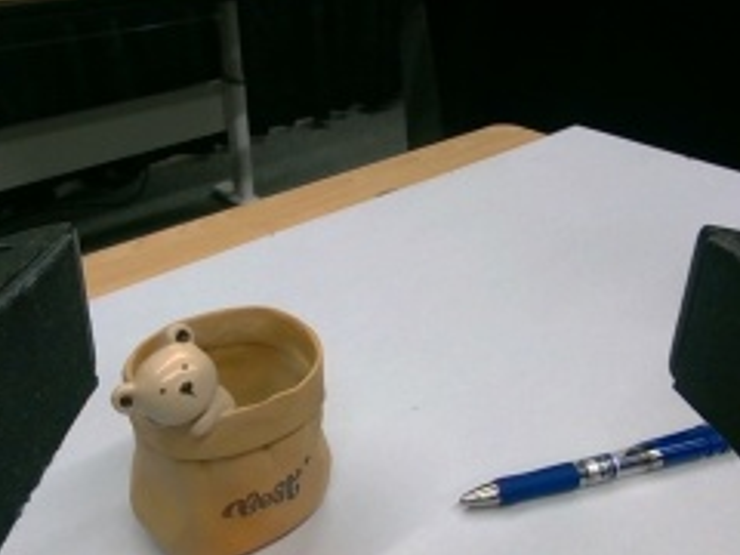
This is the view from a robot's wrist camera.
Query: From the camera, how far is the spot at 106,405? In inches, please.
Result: 13.8 in
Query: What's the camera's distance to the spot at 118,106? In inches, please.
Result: 69.5 in
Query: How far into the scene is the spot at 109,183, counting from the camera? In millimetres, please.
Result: 2216 mm
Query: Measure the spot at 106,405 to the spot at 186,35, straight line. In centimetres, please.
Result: 196.4 cm
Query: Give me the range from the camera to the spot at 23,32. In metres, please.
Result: 1.771 m
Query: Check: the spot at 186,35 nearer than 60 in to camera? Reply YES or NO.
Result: NO
